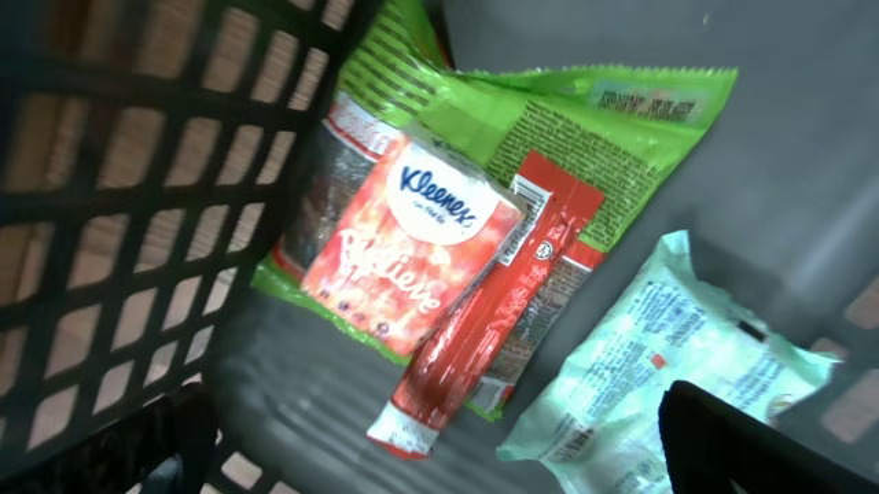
> which direction does the pale green packet at pixel [659, 371] need to be dragged to reach the Kleenex pack at pixel [414, 233], right or left?
left
> Moving the red sachet at pixel [474, 323] toward the pale green packet at pixel [659, 371]: is that a move to the left or to the right in this view?
right
> If someone slid the pale green packet at pixel [659, 371] over to the Kleenex pack at pixel [414, 233], would it travel up or down in the frame?
up
> After the gripper moves 3 cm in its pointing direction, are the fingertips short of the point level with the Kleenex pack at pixel [414, 233]?
Yes
> To be placed on the red sachet at pixel [474, 323], does the Kleenex pack at pixel [414, 233] have to go down or up in the frame?
down
